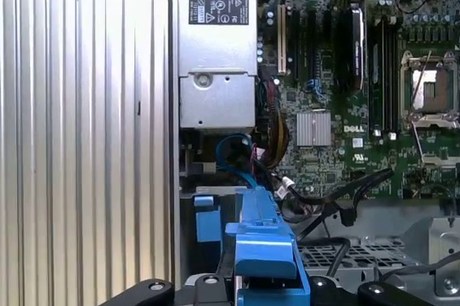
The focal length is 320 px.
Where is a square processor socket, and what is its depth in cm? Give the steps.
Position in the image: (437, 96)
Edges: (400, 85), (457, 85)
Span in the image = 457 - 400 = 57 px
Actual span ≈ 7.6 cm
Distance = focal length × actual span / span in the image = 320 × 7.6 / 57 = 42.7 cm
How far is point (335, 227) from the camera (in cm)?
43.2
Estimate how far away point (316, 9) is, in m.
0.411
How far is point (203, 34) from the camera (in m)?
0.266
